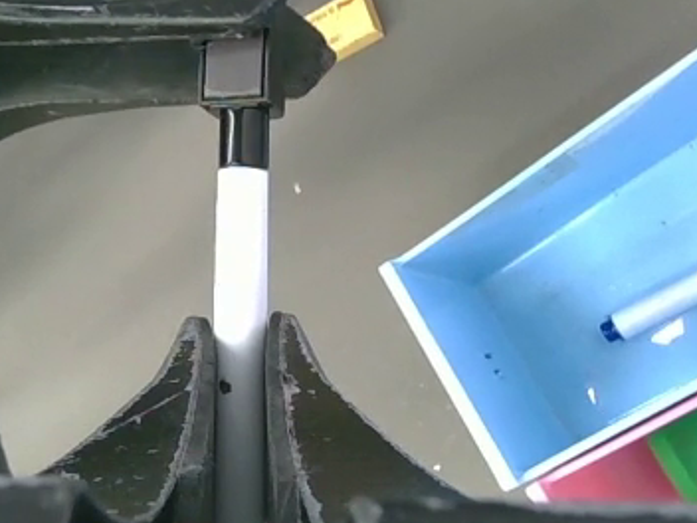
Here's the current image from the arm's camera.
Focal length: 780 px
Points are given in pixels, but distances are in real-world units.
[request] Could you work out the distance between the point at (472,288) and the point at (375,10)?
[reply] approx 128mm
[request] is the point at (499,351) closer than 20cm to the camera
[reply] no
